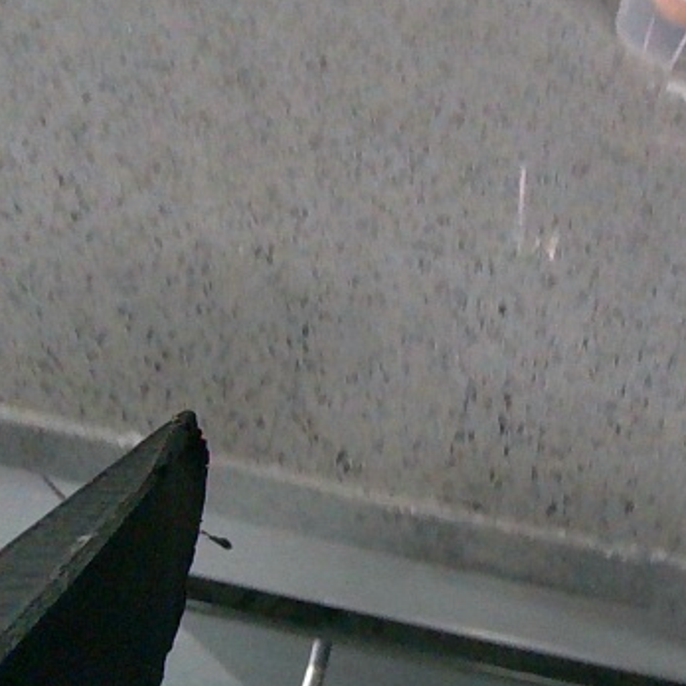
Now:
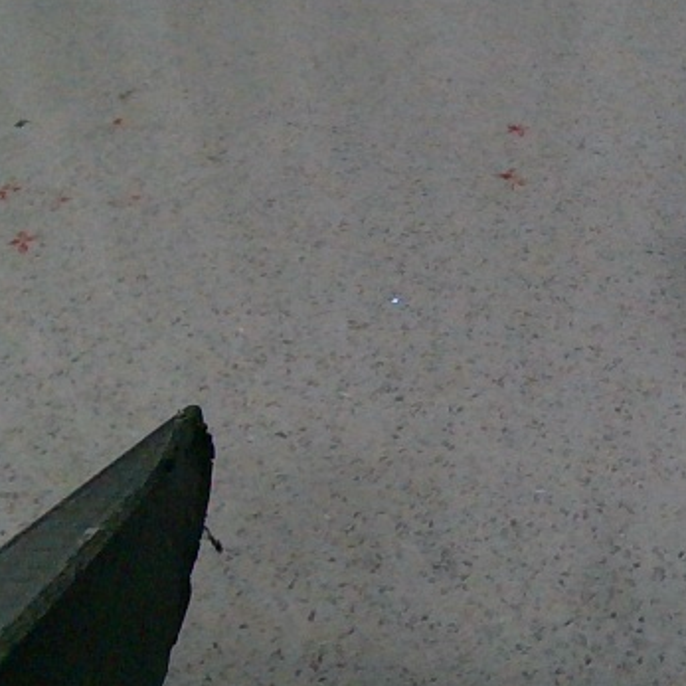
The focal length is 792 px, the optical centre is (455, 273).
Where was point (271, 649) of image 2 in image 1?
[35, 107]
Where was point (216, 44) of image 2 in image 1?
out of view
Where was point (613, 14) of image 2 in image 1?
out of view
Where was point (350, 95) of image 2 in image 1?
out of view
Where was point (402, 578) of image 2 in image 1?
[189, 75]
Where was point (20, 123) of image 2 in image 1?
out of view
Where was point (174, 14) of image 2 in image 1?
out of view
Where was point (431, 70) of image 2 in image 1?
out of view
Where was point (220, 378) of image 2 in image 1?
out of view
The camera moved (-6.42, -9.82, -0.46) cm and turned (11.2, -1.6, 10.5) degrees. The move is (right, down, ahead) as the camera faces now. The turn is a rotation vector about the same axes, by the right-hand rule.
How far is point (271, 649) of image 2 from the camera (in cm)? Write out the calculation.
Same point in image 1: (35, 107)
Lens distortion: small
Corrected for the turn = (35, 107) rotated by (-11.2, 1.6, -10.5) degrees = (59, 339)
Shift in y = 339 - 649 = -310 px
Pixels from centre = 339 - 273 = 66 px
Depth = (focal length · move down - pixels from centre · move ahead) / shift = (792 · (-9.82) - 66 · (-0.46)) / (-310) = (-7777.44 - (-30.36)) / (-310) = -7747.08 / (-310) = 25.0 cm
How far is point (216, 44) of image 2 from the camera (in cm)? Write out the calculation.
Same point in image 1: out of view, so can't triangulate
Depth by eye ≈ 55.6 cm
